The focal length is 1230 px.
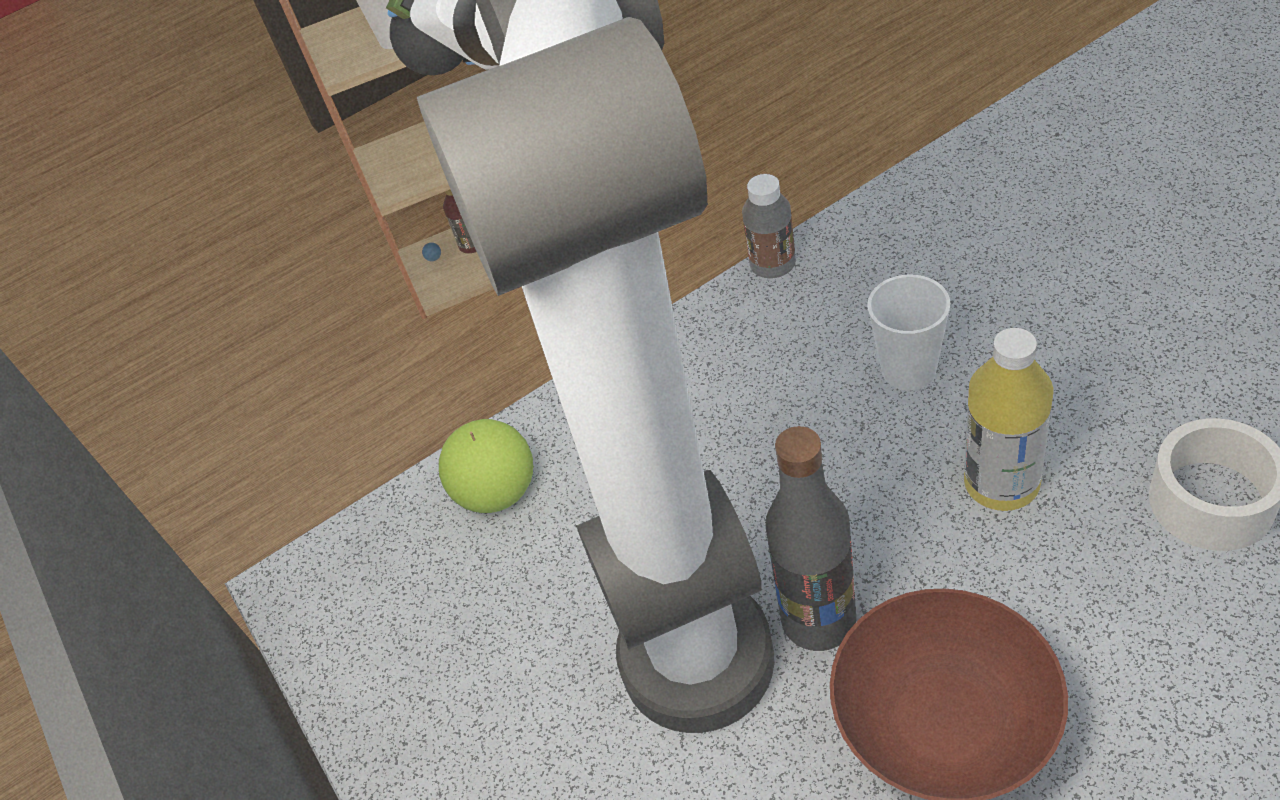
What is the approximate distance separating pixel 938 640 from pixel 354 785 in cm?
46.7

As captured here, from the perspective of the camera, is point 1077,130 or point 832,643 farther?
point 1077,130

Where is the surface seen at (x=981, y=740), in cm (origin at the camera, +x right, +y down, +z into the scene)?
(24.8, 24.8, 89.2)

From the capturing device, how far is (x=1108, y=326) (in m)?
1.117

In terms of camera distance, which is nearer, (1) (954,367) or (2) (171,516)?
(1) (954,367)

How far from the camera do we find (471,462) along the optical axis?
1.049 metres

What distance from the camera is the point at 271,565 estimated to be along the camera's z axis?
1.108 meters

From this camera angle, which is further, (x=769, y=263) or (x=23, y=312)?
(x=23, y=312)

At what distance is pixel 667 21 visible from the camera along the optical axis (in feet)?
9.900

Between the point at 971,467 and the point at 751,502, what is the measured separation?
0.616 feet

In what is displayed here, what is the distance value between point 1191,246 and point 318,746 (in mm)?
905

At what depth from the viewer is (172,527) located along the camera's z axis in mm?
2262

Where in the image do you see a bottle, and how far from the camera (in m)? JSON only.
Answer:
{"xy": [1007, 424], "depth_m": 0.927}

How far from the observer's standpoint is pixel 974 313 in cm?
115.4

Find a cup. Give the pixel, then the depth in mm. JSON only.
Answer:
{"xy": [909, 312], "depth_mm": 1104}

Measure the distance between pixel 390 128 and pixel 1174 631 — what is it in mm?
2391

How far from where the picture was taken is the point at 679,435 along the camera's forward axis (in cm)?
69.3

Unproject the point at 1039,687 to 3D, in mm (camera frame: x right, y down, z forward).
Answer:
(289, 208, 885)

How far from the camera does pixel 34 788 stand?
1.966m
